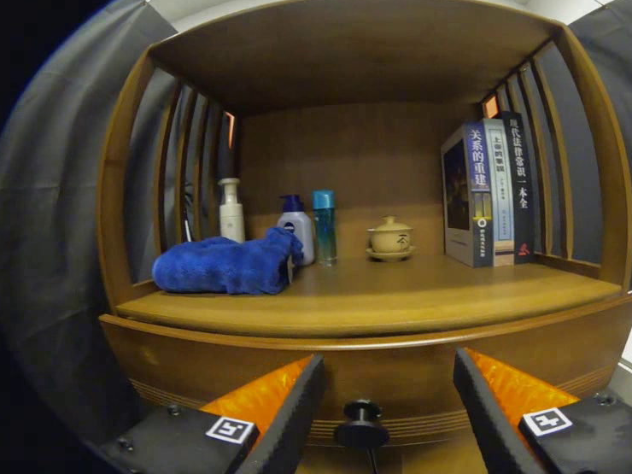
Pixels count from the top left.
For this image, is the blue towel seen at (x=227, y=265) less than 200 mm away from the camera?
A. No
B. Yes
A. No
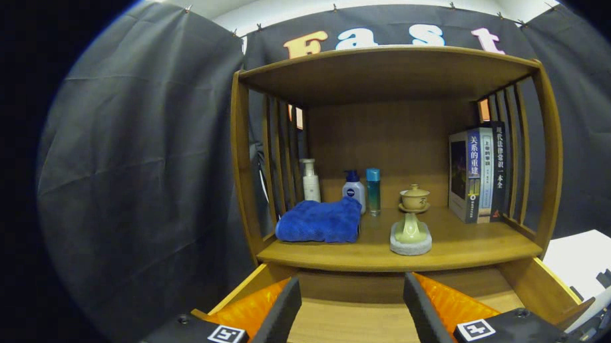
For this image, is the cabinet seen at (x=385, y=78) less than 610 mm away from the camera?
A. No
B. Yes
B. Yes
